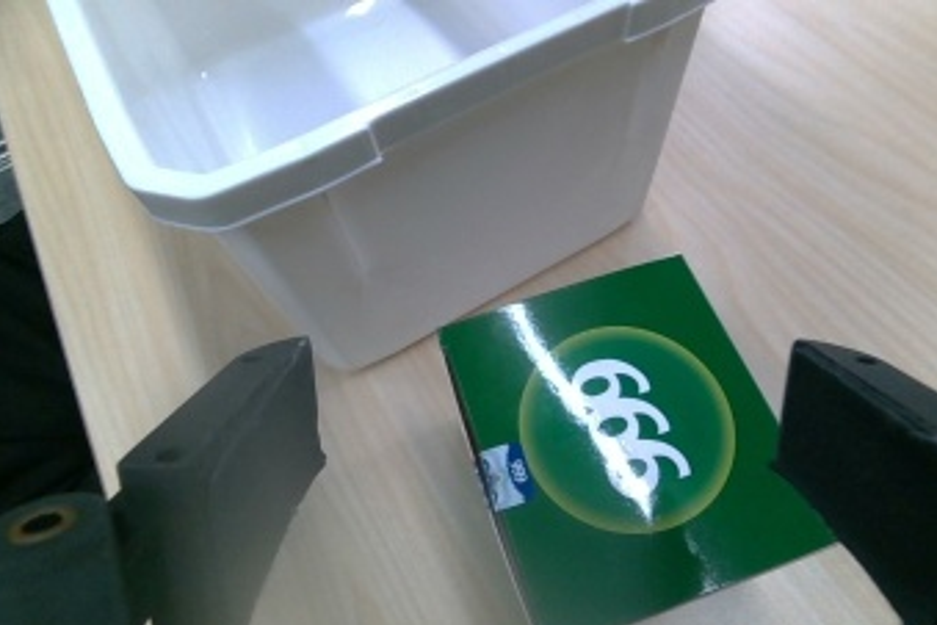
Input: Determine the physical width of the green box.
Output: about 7.4cm
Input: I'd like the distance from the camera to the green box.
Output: about 15.1cm
